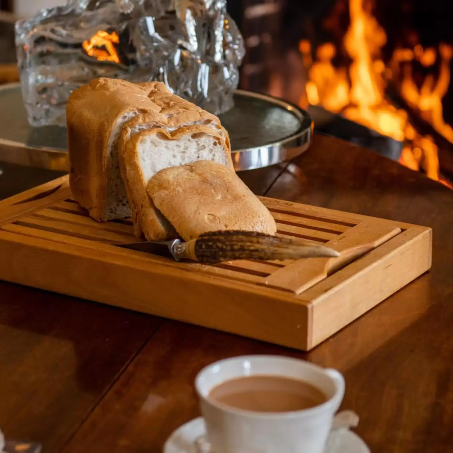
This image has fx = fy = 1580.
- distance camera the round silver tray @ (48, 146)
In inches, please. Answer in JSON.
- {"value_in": 66.0}
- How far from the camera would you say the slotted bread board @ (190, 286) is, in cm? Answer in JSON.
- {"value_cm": 132.9}
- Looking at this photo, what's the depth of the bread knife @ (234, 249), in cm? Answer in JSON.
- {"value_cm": 131.8}
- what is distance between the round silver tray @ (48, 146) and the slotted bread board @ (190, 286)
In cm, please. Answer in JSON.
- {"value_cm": 39.1}
